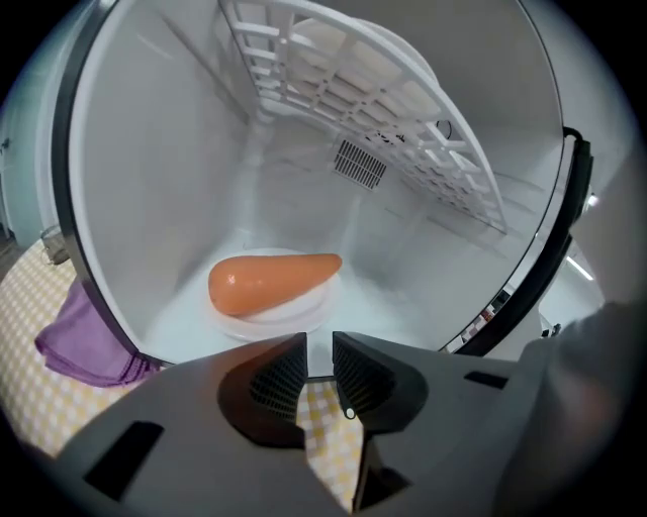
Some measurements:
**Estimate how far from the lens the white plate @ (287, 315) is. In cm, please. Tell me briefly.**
Maybe 14.2 cm.

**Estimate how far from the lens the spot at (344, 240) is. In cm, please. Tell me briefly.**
Maybe 26.4 cm.

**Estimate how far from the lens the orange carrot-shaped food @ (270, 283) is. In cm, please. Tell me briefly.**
Maybe 12.4 cm.

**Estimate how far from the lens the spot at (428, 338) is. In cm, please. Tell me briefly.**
Maybe 19.4 cm.

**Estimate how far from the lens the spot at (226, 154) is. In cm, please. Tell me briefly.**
Maybe 12.6 cm.

